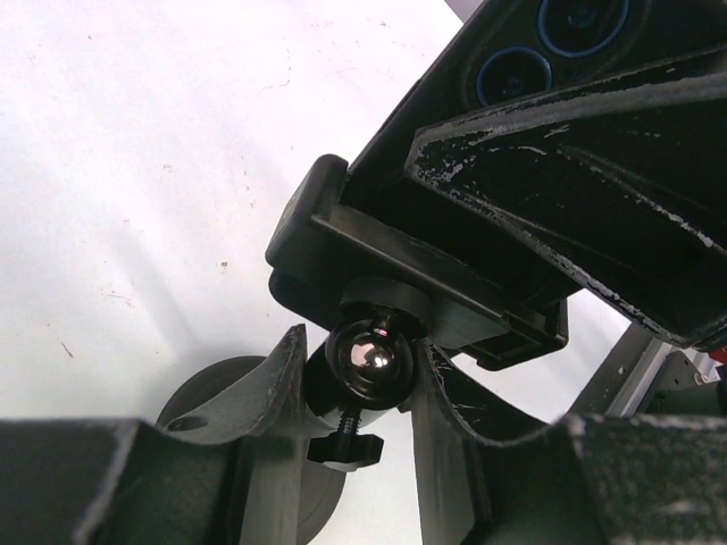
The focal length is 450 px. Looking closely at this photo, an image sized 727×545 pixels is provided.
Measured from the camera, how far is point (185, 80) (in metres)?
0.369

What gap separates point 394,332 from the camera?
0.129 metres

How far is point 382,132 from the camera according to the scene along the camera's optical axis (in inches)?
4.66

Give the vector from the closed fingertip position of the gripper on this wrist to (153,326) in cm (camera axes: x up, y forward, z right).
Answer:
(-1.3, 11.9, -12.8)

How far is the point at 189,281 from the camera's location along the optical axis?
0.291 meters

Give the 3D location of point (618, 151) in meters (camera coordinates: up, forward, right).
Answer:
(0.027, 0.095, 0.054)

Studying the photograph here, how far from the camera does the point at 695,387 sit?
418 millimetres

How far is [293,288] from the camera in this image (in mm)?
153

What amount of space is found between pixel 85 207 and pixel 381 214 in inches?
9.38

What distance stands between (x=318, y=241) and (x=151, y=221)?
0.218 meters

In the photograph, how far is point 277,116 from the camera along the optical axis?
40.0 centimetres

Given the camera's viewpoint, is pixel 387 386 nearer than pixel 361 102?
Yes

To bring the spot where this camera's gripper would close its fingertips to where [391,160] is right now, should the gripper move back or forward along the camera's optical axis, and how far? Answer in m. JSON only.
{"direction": "back", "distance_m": 0.028}

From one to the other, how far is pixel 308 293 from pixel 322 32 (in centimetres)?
44.0

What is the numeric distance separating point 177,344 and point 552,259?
0.232m

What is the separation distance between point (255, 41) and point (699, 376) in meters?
0.591

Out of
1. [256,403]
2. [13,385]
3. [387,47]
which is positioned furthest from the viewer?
[387,47]

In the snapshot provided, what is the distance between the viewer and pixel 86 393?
23.7cm

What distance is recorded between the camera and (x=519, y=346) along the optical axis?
0.149m

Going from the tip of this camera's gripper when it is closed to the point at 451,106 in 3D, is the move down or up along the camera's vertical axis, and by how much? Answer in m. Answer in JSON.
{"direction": "up", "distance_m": 0.059}

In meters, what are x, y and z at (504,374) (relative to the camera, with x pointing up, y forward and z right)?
(-0.084, 0.379, 0.118)

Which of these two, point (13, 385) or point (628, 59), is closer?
point (628, 59)

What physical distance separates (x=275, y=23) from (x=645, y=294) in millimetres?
472

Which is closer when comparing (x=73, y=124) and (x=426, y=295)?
(x=426, y=295)

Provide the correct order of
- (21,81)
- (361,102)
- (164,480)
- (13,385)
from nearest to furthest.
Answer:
1. (164,480)
2. (13,385)
3. (21,81)
4. (361,102)

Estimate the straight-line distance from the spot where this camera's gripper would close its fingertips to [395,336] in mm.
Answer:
24

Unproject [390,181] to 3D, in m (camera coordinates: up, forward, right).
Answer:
(0.027, 0.126, 0.006)
